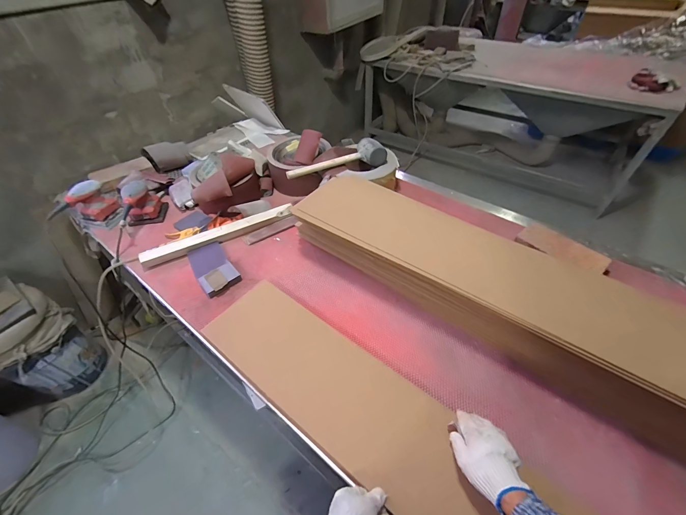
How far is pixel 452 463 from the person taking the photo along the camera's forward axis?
1.740ft

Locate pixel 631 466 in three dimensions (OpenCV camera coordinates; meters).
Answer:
(0.532, 0.386, 0.558)

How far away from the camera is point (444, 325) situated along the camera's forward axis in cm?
75.7

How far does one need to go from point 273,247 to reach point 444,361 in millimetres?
591

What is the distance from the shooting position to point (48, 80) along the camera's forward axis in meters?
1.21

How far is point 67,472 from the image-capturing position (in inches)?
47.07

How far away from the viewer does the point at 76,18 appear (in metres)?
1.18

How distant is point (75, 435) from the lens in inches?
50.87

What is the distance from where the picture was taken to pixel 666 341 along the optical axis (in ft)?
1.99

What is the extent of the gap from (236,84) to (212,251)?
1.32m

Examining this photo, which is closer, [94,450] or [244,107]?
[94,450]

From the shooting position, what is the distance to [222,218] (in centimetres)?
104.0

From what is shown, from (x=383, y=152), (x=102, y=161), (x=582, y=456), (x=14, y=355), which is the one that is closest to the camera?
(x=582, y=456)

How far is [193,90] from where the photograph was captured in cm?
162.5

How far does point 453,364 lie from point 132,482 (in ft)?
4.35

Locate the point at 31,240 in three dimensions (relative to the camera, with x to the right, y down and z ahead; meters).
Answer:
(-1.410, -0.077, 1.370)

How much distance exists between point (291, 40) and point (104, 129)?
129.1 centimetres

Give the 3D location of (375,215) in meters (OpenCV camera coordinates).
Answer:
(0.092, -0.120, 0.853)

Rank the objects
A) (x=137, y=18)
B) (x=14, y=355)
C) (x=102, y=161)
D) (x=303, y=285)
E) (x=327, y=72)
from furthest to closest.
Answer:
(x=327, y=72) > (x=102, y=161) > (x=137, y=18) > (x=14, y=355) > (x=303, y=285)

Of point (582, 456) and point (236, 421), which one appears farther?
point (236, 421)

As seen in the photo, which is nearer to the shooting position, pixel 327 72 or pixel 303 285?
pixel 303 285

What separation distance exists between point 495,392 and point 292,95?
2.35 meters

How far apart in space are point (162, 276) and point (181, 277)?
6.5 centimetres
